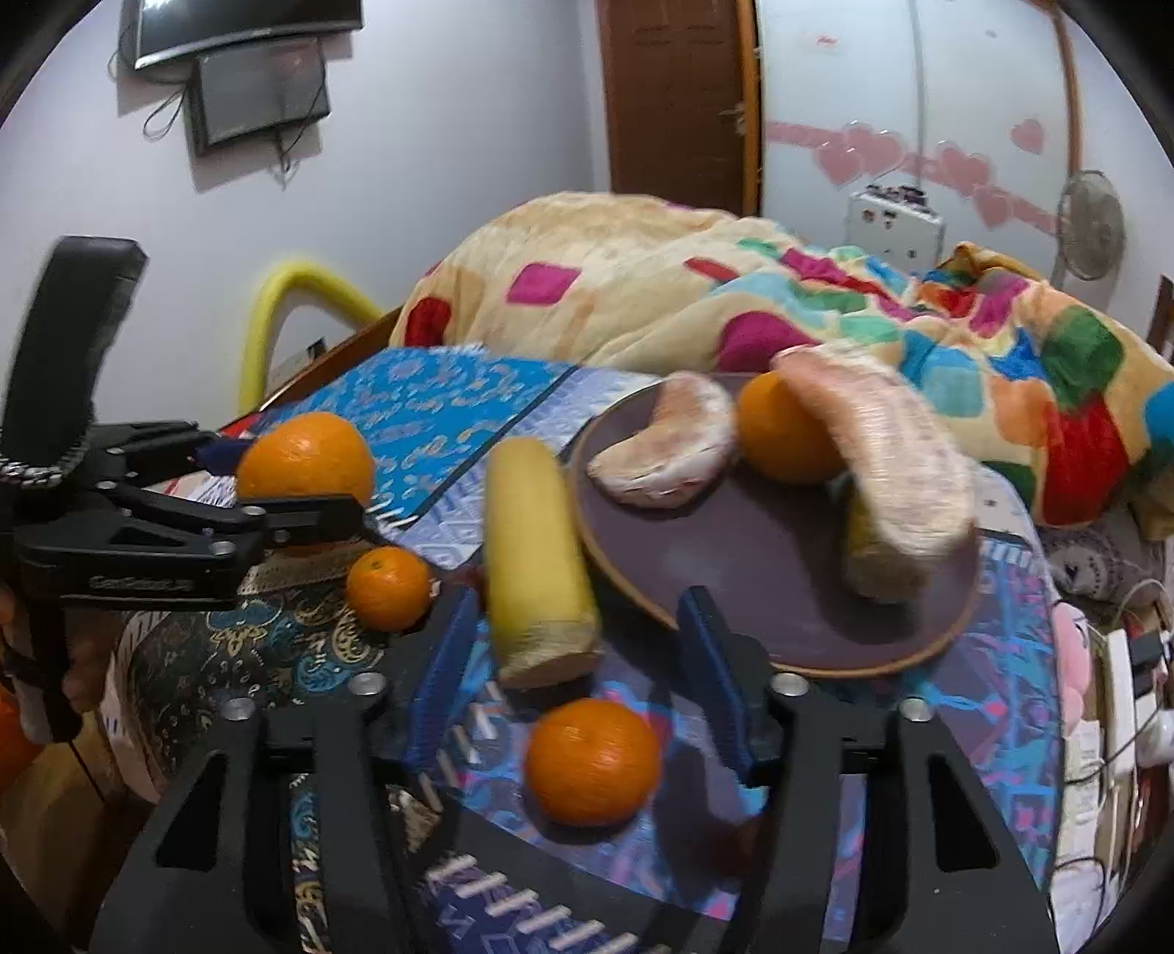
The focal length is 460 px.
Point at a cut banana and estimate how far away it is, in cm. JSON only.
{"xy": [536, 573], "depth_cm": 14.0}
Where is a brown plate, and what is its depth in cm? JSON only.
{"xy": [771, 588], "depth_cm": 15.5}
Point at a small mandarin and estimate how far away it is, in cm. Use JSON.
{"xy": [593, 760], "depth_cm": 9.3}
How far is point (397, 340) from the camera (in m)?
0.681
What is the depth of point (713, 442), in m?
0.189
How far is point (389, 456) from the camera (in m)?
0.250
